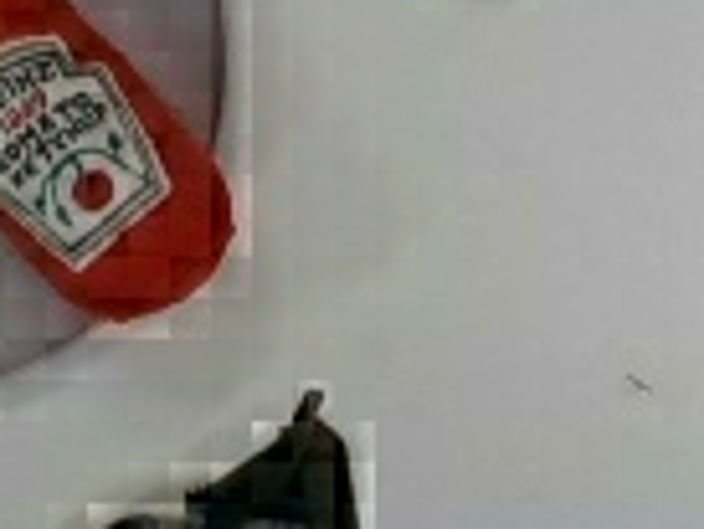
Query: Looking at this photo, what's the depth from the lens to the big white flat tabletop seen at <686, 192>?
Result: ~57.2cm
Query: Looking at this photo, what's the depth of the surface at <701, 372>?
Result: ~57.2cm
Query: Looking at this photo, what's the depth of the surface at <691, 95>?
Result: ~57.1cm
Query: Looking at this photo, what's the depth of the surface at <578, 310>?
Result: ~56.7cm
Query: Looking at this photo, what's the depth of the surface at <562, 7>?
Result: ~56.0cm
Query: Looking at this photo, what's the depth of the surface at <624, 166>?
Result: ~56.7cm
